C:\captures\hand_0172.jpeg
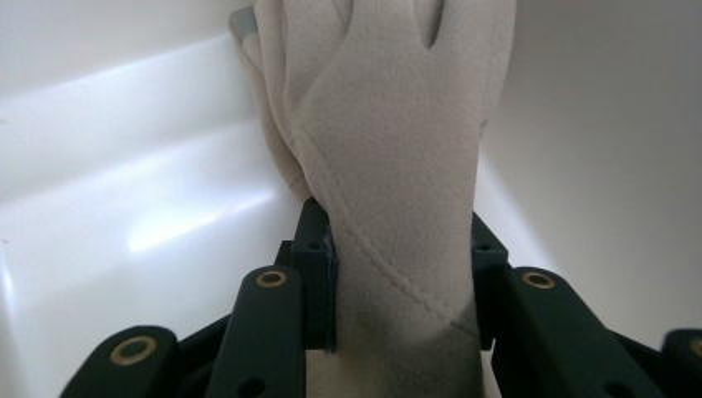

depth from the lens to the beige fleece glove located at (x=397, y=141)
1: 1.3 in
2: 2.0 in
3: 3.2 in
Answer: 3
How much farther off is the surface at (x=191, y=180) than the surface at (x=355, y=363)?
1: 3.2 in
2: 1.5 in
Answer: 1
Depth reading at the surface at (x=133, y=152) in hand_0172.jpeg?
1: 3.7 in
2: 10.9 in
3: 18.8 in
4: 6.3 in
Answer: 4
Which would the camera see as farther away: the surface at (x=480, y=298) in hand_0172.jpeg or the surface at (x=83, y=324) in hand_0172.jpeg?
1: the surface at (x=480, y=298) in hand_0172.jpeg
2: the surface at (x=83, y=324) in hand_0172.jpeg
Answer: 2
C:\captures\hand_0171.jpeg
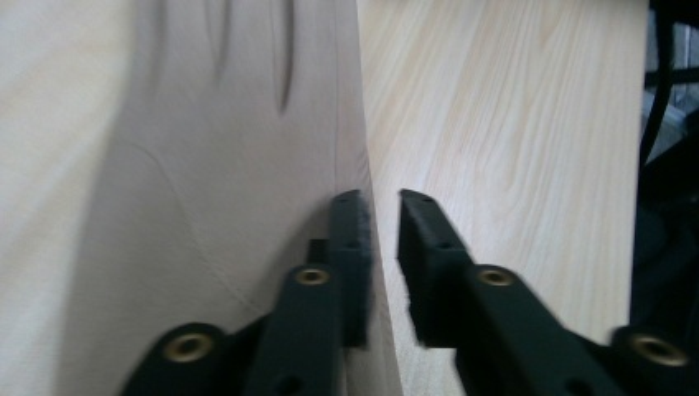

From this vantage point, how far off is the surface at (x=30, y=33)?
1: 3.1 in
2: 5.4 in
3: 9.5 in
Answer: 2
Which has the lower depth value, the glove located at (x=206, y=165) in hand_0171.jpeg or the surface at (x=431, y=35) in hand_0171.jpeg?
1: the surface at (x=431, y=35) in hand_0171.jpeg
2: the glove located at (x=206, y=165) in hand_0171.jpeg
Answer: 2
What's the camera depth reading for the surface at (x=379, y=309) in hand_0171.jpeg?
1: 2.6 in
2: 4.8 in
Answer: 2
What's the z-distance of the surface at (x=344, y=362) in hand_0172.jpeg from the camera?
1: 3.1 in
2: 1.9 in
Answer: 1
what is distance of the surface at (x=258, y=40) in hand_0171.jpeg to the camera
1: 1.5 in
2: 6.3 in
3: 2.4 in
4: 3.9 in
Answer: 2
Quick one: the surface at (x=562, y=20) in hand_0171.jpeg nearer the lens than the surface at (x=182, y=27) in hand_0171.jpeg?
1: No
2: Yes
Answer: 1
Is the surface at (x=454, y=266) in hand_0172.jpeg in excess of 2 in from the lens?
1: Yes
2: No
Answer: 1
